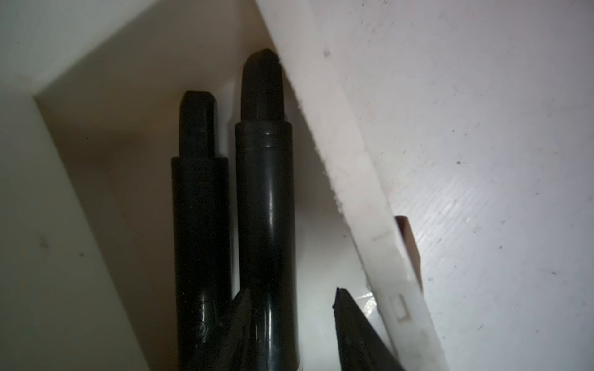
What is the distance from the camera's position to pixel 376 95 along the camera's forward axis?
0.425 ft

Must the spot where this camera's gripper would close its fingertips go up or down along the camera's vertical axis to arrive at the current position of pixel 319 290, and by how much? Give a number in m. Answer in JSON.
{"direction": "down", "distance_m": 0.021}

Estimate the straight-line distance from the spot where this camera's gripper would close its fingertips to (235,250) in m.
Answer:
0.06

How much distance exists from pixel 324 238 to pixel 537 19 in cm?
16.4

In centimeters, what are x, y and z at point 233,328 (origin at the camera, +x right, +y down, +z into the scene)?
(-2.0, 4.6, 7.0)

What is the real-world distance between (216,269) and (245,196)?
0.04 m

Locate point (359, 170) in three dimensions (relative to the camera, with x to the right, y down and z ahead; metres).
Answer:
(0.021, -0.004, 0.065)

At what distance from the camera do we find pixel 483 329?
135mm

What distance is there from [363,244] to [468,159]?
0.347ft

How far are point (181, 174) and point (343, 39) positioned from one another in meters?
0.12

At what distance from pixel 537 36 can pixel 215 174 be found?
0.618 feet

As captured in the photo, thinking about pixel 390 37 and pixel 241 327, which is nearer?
pixel 241 327

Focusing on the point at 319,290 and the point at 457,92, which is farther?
the point at 319,290

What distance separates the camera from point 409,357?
0.223 ft

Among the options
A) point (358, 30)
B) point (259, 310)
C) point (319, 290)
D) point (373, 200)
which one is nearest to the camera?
point (373, 200)

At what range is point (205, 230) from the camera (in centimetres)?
11.5

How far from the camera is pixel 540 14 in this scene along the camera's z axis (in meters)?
0.11

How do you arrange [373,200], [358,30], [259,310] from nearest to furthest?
[373,200]
[259,310]
[358,30]

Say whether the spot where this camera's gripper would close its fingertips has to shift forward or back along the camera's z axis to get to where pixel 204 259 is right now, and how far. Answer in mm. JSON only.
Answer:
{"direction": "forward", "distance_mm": 20}

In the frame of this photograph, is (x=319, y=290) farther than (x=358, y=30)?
Yes

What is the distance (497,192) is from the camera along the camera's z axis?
0.12 m

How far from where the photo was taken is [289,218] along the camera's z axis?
0.370 feet

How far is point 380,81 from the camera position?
5.05 inches

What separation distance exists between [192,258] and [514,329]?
202 mm

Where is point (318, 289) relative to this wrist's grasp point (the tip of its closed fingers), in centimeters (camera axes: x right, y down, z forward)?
(1.8, 2.0, 5.3)

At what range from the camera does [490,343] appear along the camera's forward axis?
0.442ft

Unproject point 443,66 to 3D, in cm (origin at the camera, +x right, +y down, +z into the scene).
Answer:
(8.7, -6.4, 12.1)
